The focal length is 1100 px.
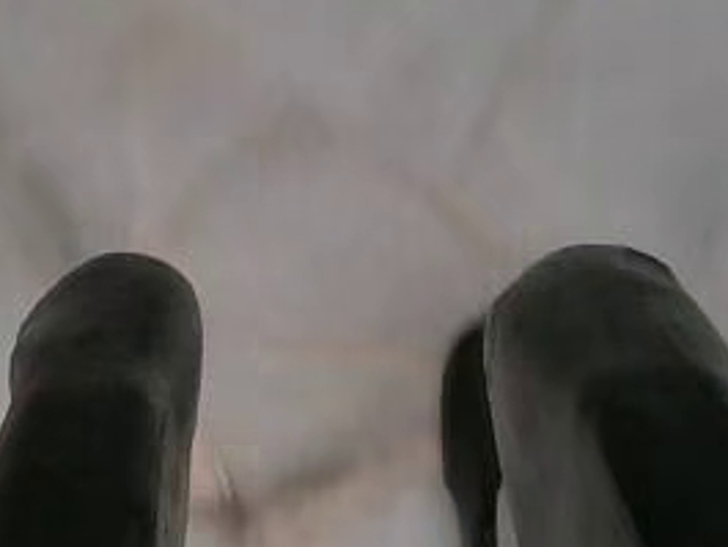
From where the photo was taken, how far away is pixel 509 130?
611 millimetres

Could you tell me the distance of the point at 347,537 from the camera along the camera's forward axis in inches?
24.04

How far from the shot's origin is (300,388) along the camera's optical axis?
60.9 centimetres

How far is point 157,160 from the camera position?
1.972ft

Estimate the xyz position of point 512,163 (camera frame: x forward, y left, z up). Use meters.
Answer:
(0.611, -0.079, 0.059)

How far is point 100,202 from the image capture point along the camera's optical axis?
1.970ft

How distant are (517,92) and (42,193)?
0.870 ft

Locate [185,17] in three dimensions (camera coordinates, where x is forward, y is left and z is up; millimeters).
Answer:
(598, 97, 139)

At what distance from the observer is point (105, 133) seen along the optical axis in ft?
1.965

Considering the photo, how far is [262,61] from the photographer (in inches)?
23.69

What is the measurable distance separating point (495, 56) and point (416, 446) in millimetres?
216

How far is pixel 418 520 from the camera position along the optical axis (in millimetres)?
612

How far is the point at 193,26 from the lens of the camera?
0.599 metres

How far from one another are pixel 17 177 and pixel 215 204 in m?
0.111

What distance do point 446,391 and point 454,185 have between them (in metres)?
0.112

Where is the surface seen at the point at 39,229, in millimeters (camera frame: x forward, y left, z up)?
(599, 179, 24)

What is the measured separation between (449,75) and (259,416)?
0.696ft

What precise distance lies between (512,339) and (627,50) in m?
0.547
